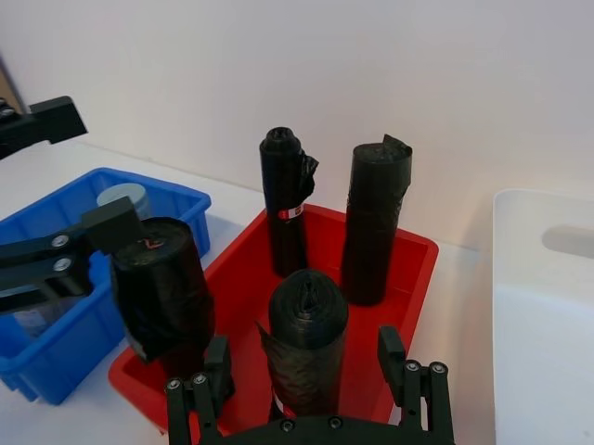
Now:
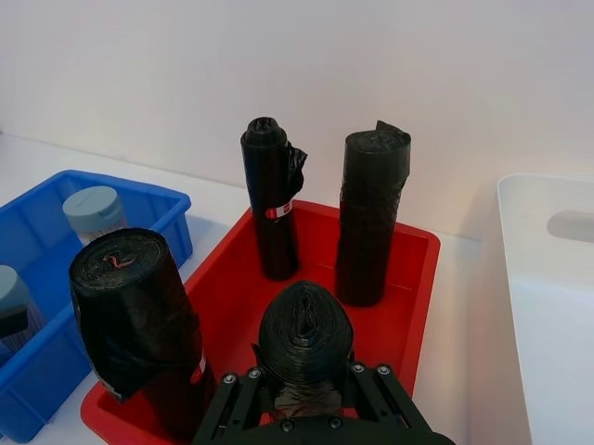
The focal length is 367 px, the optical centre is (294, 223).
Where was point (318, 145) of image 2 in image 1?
[330, 154]
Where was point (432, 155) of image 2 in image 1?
[437, 168]
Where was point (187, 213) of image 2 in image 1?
[206, 212]
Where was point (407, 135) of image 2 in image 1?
[410, 148]
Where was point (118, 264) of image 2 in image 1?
[150, 245]
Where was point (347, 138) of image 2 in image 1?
[355, 149]
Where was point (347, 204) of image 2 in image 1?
[353, 209]
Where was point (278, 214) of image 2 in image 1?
[290, 216]
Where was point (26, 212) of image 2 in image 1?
[63, 205]
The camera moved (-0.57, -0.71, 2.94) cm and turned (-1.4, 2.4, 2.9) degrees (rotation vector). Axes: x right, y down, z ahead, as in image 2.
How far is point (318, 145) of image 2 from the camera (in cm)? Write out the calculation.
In image 1: (330, 154)
Lens distortion: small
Corrected for the turn = (330, 154) rotated by (1.4, -2.4, -2.9) degrees = (311, 144)
Shift in x = 311 - 318 = -7 px, too small to triangulate
Depth by eye ~ 42.5 cm
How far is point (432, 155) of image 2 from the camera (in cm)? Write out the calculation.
In image 1: (437, 168)
Lens distortion: small
Corrected for the turn = (437, 168) rotated by (1.4, -2.4, -2.9) degrees = (417, 153)
Shift in x = 417 - 432 = -15 px
Pixels from centre = 417 - 294 = 123 px
Depth = (focal length * move right - pixels from centre * move ahead) / shift = (367 * (-0.57) - 123 * 2.94) / (-15) = (-209.19 - 361.62) / (-15) = -570.81 / (-15) = 38.1 cm
